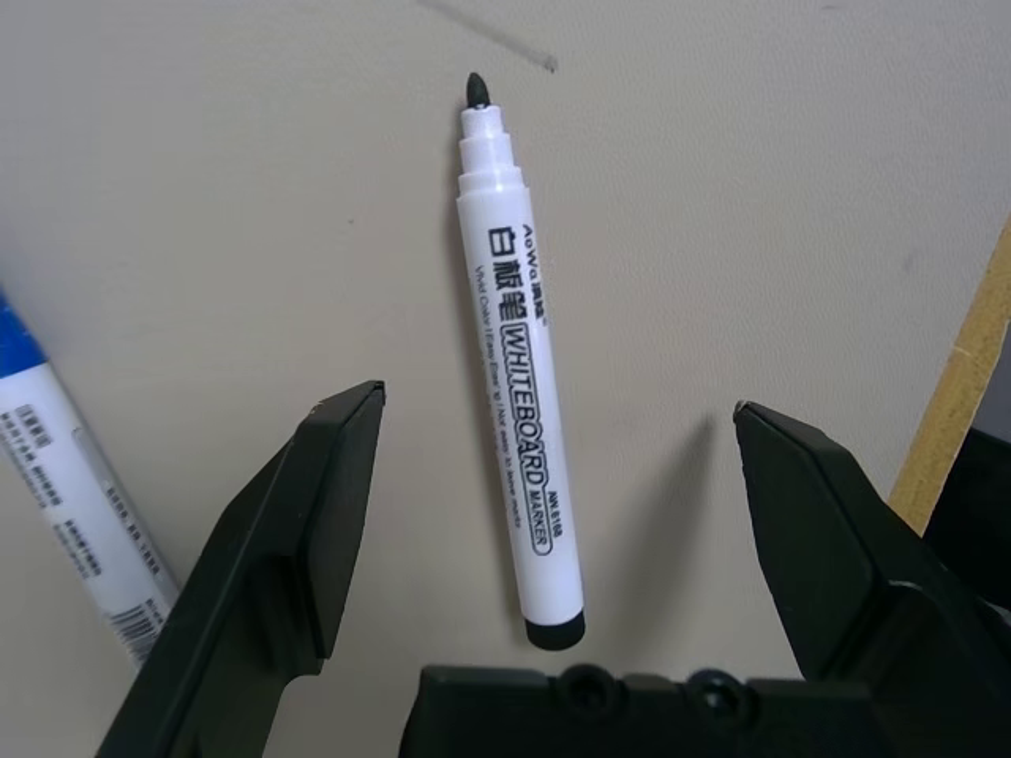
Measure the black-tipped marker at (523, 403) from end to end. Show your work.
Actual size: about 12.5 cm
Edges: (474, 73), (561, 649)
Apparent size = sqrt((561 - 474)^2 + (649 - 73)^2) = 583 px
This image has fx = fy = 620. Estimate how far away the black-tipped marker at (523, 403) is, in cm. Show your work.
Distance from the camera = focal length * actual size / apparent size = 620 * 12.5 / 583 = 13.3 cm
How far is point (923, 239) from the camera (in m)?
0.135
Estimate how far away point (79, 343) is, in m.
0.131
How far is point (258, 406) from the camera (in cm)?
13.7
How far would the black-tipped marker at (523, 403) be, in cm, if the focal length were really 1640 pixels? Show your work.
Distance from the camera = focal length * actual size / apparent size = 1640 * 12.5 / 583 = 35.2 cm
